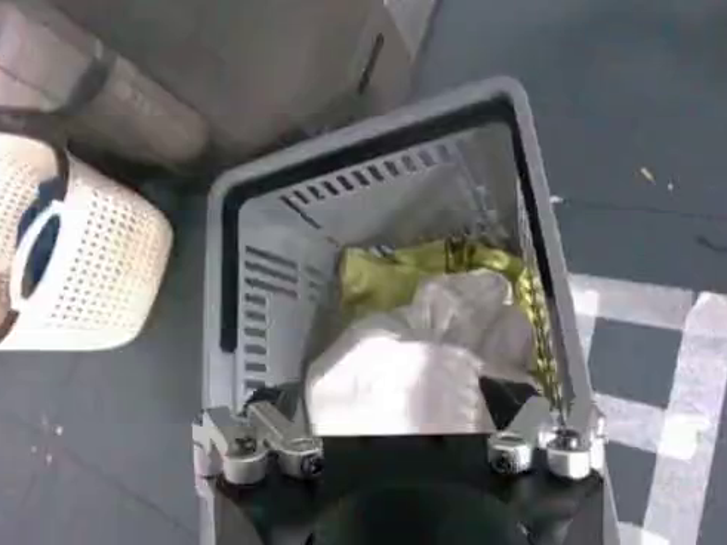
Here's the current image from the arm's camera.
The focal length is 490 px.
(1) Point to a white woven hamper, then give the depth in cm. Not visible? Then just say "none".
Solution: (46, 245), 55 cm
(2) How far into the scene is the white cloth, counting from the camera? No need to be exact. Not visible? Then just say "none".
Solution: 40 cm.
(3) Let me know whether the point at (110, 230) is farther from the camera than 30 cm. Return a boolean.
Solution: True
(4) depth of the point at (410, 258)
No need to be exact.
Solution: 49 cm.
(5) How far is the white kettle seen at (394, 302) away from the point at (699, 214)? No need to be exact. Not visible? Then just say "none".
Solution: none
